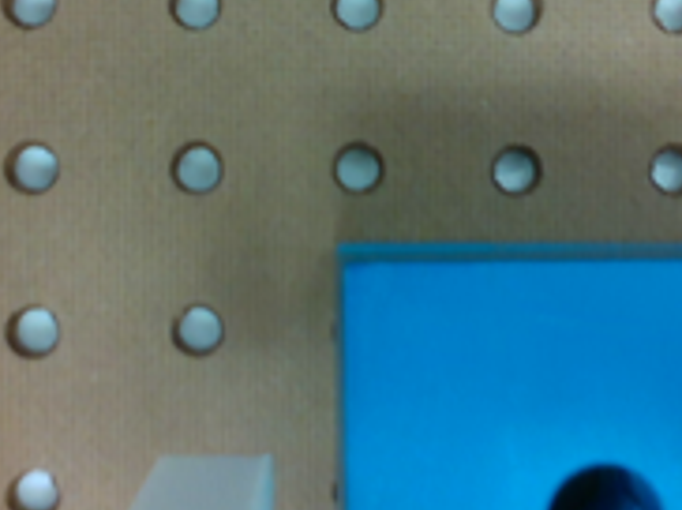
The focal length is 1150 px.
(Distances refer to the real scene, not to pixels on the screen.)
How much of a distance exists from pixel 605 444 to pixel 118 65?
0.088 m

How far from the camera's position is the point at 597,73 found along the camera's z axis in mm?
175

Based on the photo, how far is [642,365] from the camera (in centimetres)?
14.8

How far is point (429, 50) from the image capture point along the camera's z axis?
6.80 inches

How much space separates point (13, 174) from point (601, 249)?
0.289 feet

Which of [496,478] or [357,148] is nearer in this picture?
[496,478]

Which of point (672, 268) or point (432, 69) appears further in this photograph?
point (432, 69)

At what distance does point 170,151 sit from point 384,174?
0.032 metres

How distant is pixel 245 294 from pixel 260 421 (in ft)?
0.064

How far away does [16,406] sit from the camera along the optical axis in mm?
173

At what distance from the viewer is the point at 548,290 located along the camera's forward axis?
0.147 meters

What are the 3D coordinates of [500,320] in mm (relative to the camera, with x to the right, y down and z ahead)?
(20, 8, 146)

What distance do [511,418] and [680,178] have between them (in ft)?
0.179

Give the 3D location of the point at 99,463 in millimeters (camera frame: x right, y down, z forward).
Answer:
(-36, 31, 174)

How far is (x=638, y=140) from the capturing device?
0.176 m

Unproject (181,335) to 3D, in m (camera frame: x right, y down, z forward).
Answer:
(-0.024, 0.012, 0.175)

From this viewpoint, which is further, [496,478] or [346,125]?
[346,125]

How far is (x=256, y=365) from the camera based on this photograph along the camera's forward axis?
6.88 inches

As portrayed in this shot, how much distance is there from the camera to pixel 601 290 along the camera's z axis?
14.7 cm

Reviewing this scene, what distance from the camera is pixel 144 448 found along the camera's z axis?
0.175 meters

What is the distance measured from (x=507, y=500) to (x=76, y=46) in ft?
0.292
